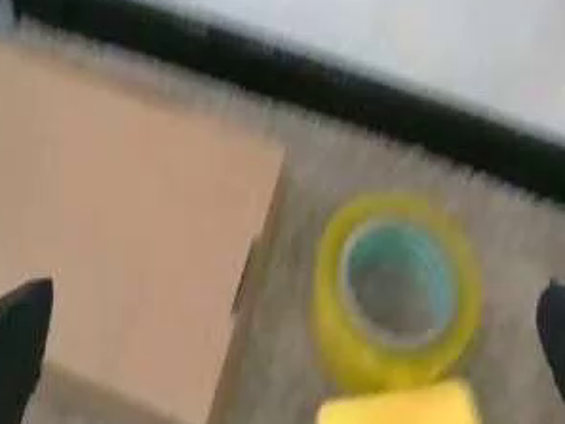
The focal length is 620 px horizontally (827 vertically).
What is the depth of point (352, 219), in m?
0.470
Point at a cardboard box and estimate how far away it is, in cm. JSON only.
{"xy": [19, 166], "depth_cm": 45.2}
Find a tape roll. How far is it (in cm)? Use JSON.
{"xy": [394, 274], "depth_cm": 48.0}
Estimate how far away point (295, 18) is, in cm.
50.6
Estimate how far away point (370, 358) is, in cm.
43.6
